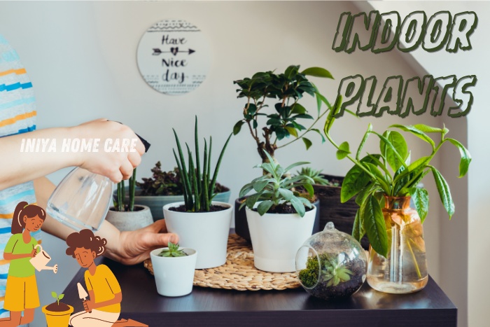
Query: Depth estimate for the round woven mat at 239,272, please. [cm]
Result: 160.4
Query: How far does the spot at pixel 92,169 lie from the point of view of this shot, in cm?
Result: 131.7
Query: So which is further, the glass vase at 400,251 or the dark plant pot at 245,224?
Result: dark plant pot
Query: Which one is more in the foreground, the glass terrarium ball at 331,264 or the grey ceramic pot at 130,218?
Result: glass terrarium ball
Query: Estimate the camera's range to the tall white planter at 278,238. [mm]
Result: 1578
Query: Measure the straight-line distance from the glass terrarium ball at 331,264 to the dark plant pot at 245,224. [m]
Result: 0.347
